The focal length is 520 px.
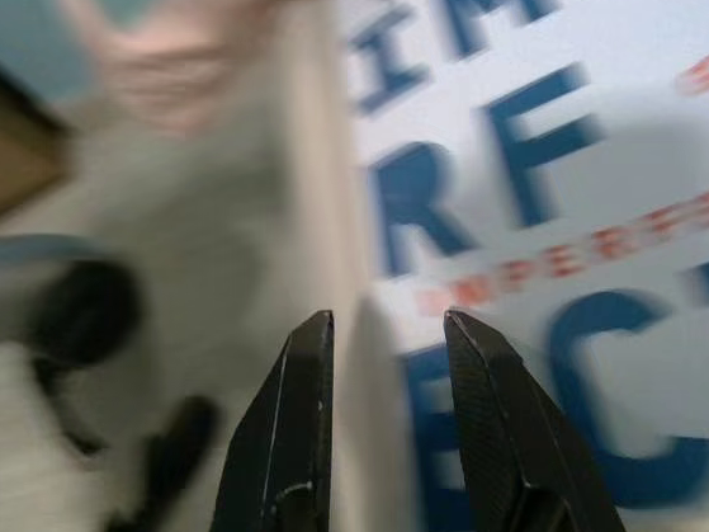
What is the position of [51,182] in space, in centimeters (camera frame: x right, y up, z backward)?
(-48.9, 13.5, -82.8)

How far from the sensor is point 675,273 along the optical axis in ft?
0.324

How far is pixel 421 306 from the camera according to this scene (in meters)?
0.124

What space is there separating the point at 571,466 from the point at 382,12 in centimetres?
14.8

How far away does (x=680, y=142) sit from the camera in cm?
10.5

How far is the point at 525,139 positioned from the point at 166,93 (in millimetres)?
183

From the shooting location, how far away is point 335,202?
15.0cm

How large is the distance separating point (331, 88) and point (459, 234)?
75mm

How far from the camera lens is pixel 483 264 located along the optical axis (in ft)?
0.394

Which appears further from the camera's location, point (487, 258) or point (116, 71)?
point (116, 71)

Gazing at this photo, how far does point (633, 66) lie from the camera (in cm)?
11.5

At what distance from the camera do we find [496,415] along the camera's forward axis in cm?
7.8

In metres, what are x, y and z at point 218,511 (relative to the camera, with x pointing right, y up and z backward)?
(-0.017, -0.030, -0.065)

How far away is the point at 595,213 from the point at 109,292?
346 mm

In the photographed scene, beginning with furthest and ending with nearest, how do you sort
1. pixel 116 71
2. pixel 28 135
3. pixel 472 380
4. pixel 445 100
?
pixel 28 135
pixel 116 71
pixel 445 100
pixel 472 380

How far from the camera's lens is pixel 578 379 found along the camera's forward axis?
0.100 meters

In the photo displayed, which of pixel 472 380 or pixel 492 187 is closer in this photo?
pixel 472 380

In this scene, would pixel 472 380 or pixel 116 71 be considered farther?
pixel 116 71

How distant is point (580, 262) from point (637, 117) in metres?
0.034

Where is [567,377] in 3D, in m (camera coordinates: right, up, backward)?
(0.041, -0.022, -0.101)

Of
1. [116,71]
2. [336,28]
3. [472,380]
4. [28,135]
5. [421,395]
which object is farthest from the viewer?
[28,135]

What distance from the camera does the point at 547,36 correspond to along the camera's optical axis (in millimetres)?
132
